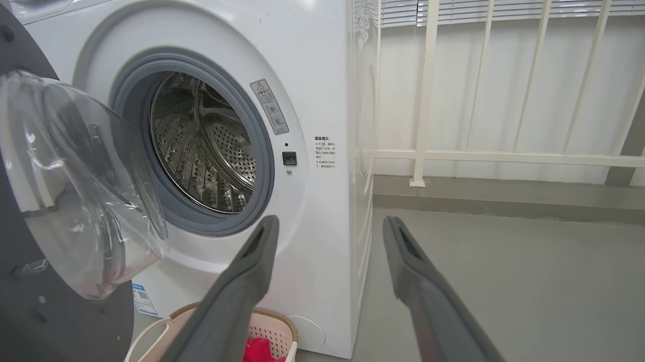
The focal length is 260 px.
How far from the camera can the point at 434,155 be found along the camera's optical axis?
50.34 inches

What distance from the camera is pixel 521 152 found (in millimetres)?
1197

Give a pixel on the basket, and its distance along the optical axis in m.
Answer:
(271, 322), 0.534 m

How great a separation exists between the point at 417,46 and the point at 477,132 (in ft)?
1.62

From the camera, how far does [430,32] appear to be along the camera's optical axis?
1081 mm

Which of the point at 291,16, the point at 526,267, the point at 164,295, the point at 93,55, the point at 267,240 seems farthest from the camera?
the point at 526,267

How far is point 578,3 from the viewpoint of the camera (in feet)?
3.36

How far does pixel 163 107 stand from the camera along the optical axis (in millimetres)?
633

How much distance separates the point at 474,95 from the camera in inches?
45.40

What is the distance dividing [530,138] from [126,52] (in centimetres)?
151.5

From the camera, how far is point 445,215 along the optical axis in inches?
47.04

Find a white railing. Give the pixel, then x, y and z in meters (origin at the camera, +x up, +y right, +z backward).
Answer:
[425, 96], at (0.367, 0.448, -1.173)

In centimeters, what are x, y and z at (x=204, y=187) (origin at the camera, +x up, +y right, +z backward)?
(-2.0, -35.8, -79.8)

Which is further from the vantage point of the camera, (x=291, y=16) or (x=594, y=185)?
(x=594, y=185)

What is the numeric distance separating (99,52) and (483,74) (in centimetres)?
128.8

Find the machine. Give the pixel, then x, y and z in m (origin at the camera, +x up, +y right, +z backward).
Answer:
[323,68], at (0.146, 0.001, -0.355)

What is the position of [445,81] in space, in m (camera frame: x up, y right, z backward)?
(0.466, 0.576, -1.263)

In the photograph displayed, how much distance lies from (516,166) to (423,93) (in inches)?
24.77

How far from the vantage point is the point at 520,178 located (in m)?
1.31
